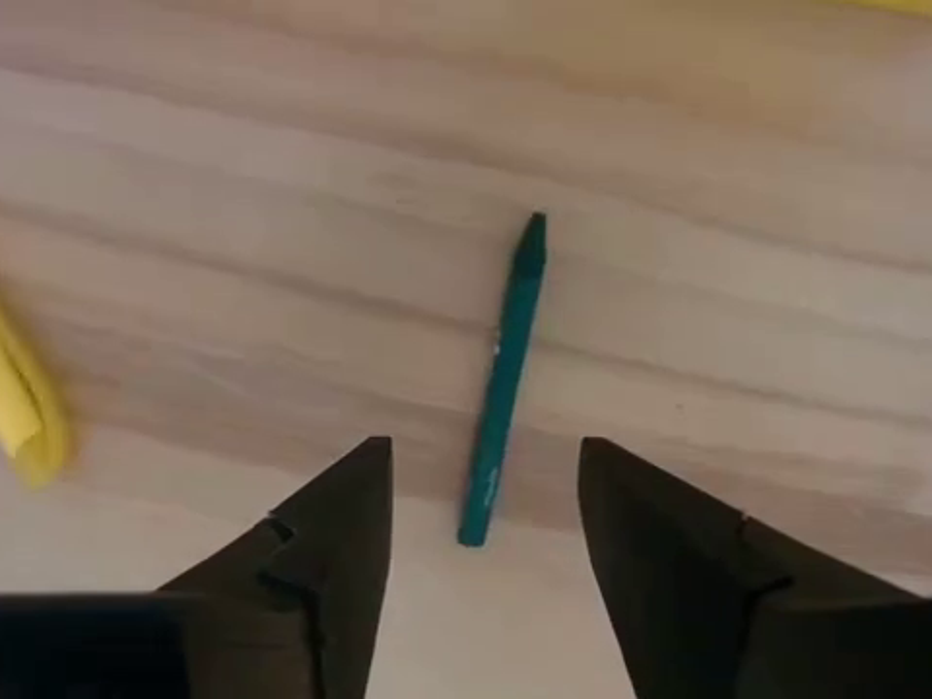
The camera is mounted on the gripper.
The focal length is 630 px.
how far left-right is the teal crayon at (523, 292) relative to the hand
right by 1.2 cm
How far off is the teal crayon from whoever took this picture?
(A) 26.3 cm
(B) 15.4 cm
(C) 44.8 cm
B
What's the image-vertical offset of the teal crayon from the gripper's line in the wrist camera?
up by 1.5 cm
